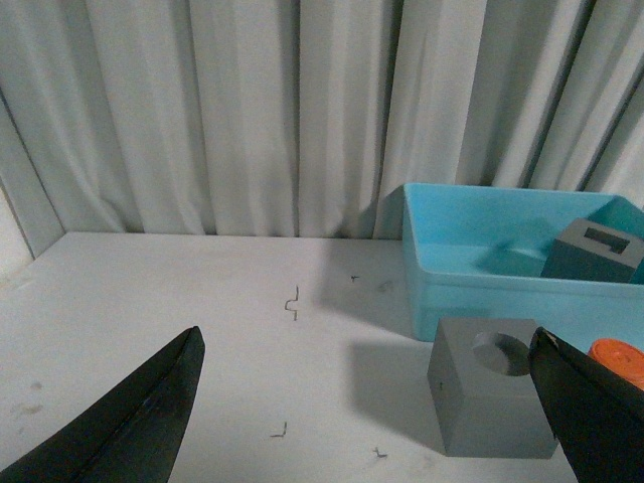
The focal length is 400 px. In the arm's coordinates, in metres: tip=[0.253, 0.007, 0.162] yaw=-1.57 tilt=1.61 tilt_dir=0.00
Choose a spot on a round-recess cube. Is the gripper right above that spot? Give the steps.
Round-recess cube: pixel (490, 384)
Going straight down, the gripper lands: below the image
Error right in the image ≈ 0.129 m
Error up in the image ≈ 0.144 m
Image right, in the arm's axes = (cos(yaw), sin(yaw)) = (cos(-1.57), sin(-1.57)) = (0.001, -1.000)
Image up, in the arm's axes = (-sin(yaw), cos(yaw)) = (1.000, 0.001)
Move = error right * image right + error up * image up = 0.129 * (0.001, -1.000) + 0.144 * (1.000, 0.001) = (0.144, -0.129) m
New position = tip + move = (0.253, 0.007) + (0.144, -0.129) = (0.397, -0.122) m
Distance to move = sqrt(0.144^2 + (-0.129)^2) = 0.193 m
Lined up (within 0.02 m)? 0.193 >= 0.02, so no
